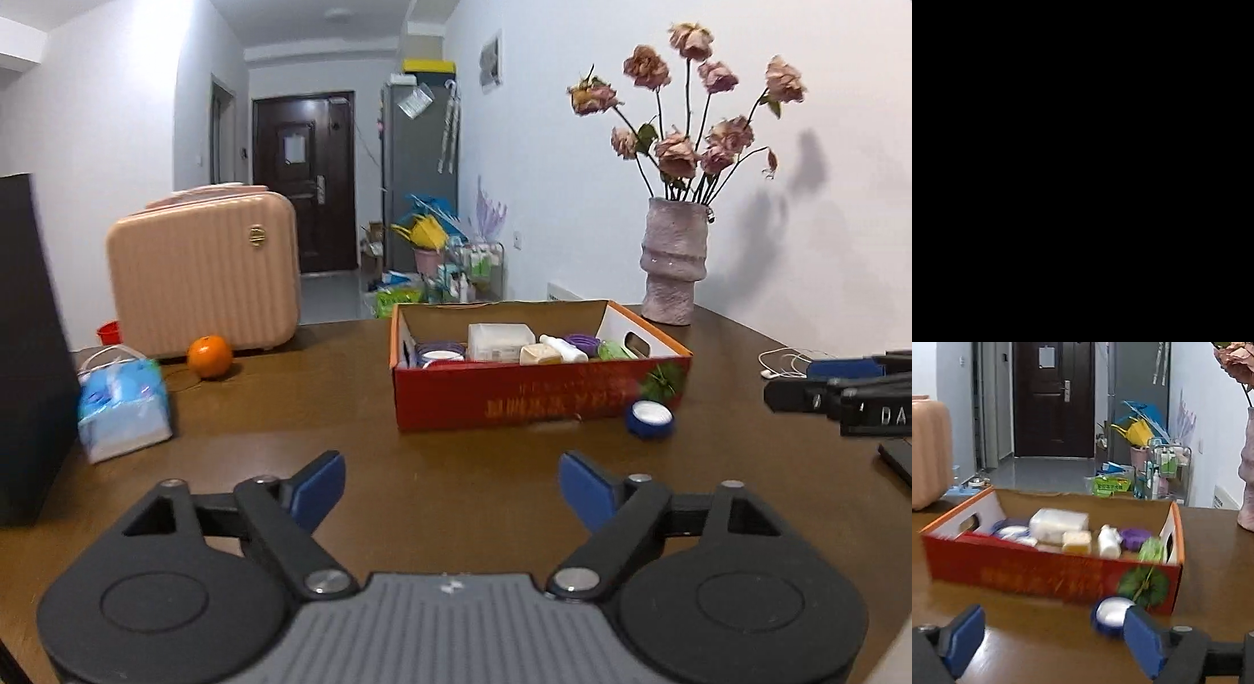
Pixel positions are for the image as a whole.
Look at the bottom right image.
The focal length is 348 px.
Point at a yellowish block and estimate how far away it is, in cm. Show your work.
Pixel: (1077, 542)
Edge pixels: (1062, 542), (1091, 543)
Size in pixels = sqrt((1091 - 1062)**2 + (543 - 542)**2) = 29 px
Physical size ~ 4.2 cm
Depth = focal length * physical size / size in pixels = 348 * 4.2 / 29 = 50.4 cm
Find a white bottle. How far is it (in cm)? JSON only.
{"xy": [1109, 540], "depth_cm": 51.8}
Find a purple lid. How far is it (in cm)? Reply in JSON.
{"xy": [1134, 538], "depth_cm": 53.8}
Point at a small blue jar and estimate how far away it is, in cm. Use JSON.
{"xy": [1111, 615], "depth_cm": 35.4}
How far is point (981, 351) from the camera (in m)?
3.768
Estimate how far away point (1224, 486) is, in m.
1.455
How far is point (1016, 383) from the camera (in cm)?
472.5
